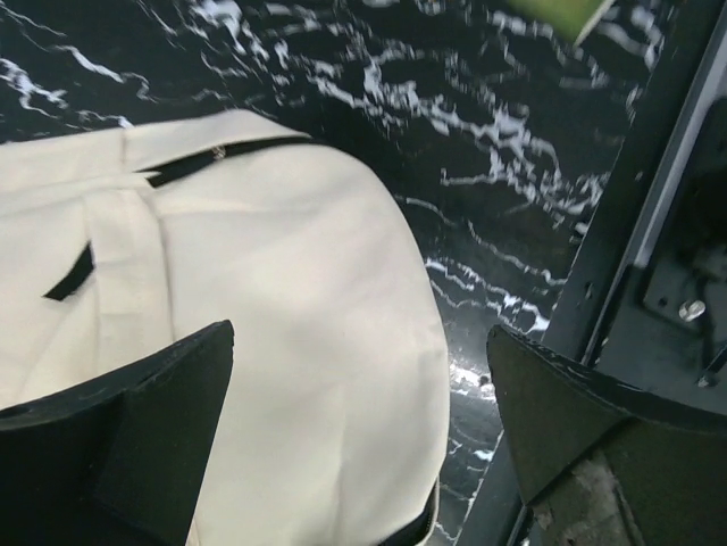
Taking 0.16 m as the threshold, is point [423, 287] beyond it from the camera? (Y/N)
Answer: Y
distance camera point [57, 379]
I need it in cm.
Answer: 23.1 cm
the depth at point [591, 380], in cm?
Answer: 9.5 cm
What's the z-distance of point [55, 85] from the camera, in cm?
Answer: 35.0 cm
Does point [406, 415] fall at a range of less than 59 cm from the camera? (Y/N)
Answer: Y
